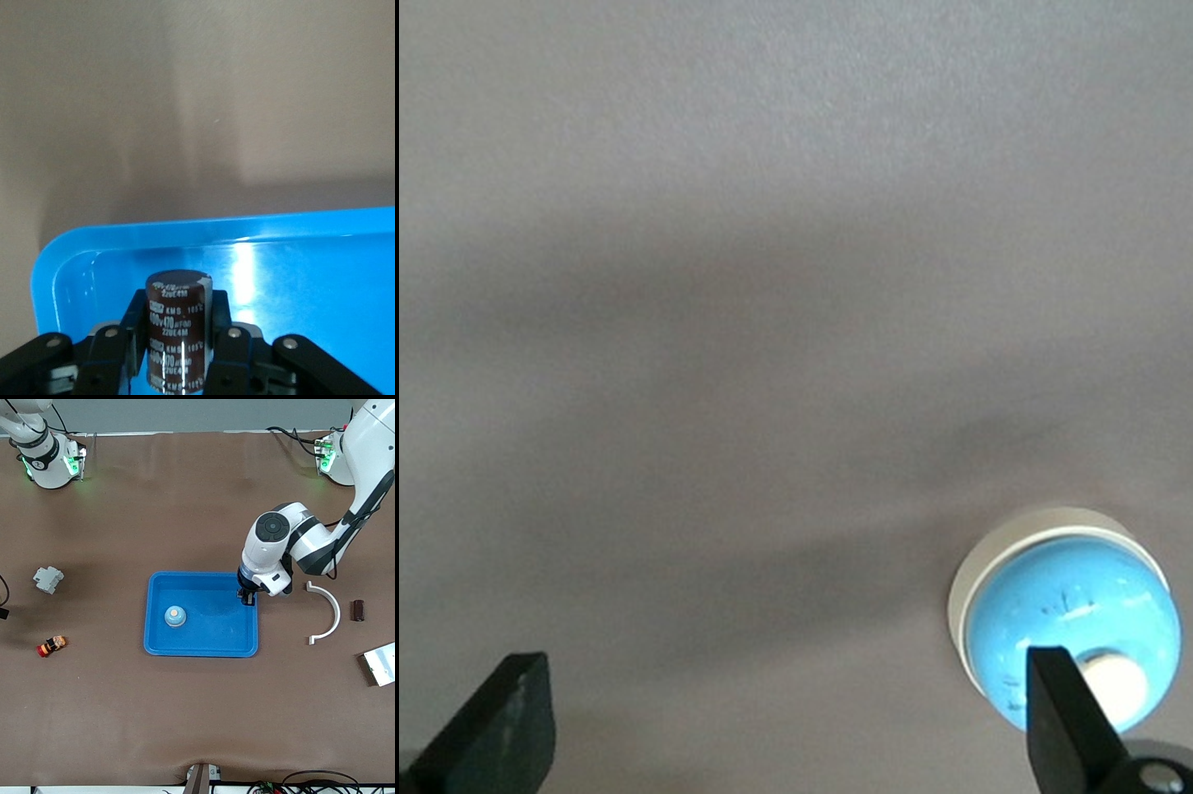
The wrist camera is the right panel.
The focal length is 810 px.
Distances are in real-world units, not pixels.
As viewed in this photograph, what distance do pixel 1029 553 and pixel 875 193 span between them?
0.346ft

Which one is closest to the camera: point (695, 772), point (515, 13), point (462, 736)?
point (462, 736)

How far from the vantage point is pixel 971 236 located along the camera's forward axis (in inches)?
8.17

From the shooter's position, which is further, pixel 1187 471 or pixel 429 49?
pixel 1187 471

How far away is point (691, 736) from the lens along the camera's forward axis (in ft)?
0.81

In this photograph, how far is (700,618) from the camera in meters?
0.24

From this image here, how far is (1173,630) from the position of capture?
210 millimetres

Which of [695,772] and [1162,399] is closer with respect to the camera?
[1162,399]

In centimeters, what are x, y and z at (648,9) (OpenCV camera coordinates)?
(-3.5, -9.3, 19.1)

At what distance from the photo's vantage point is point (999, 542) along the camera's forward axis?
22.9 cm

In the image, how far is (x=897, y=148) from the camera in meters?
0.20

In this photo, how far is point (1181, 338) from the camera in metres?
0.22

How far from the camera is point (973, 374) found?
0.717ft

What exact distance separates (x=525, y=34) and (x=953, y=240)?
11.6cm

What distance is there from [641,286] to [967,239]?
0.09m

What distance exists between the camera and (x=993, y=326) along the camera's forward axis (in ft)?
0.70

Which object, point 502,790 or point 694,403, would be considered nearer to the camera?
point 502,790

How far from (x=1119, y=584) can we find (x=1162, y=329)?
0.07 metres

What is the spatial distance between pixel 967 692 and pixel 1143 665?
0.198 feet

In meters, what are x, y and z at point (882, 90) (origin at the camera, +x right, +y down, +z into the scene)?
(0.022, -0.076, 0.197)

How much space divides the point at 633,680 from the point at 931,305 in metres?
0.14

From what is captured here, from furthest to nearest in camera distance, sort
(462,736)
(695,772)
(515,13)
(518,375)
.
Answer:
(695,772) > (518,375) > (515,13) > (462,736)

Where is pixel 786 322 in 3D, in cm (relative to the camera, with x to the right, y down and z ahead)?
(-0.2, -2.0, 21.3)
